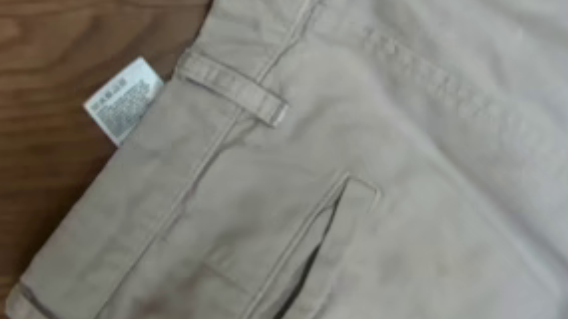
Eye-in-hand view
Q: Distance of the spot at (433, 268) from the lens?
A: 32.5 centimeters
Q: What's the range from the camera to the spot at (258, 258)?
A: 31.5 centimeters
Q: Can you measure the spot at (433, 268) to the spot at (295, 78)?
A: 11.3 centimeters
